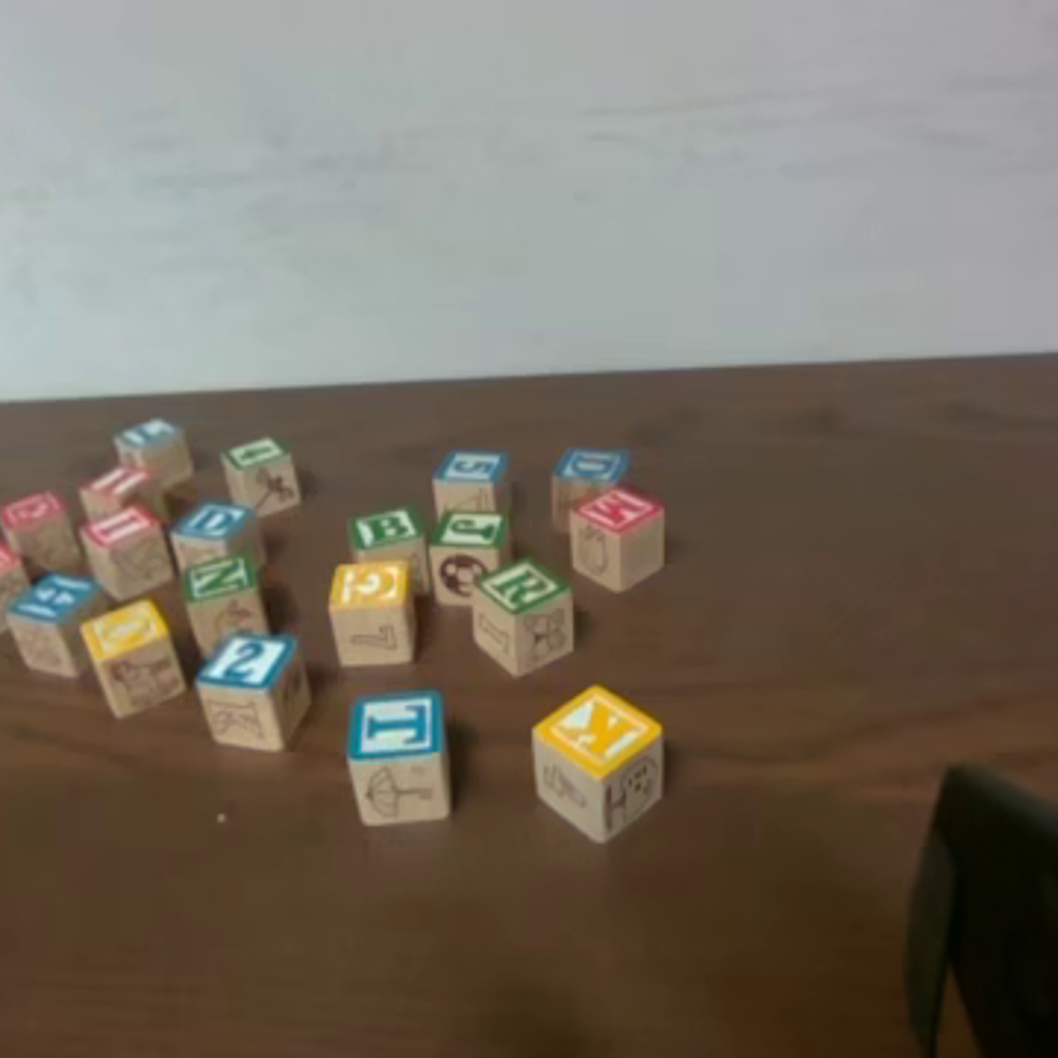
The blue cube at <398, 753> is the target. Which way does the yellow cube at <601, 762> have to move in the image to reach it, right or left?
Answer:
left
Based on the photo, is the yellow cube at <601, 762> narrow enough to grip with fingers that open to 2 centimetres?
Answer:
Nope
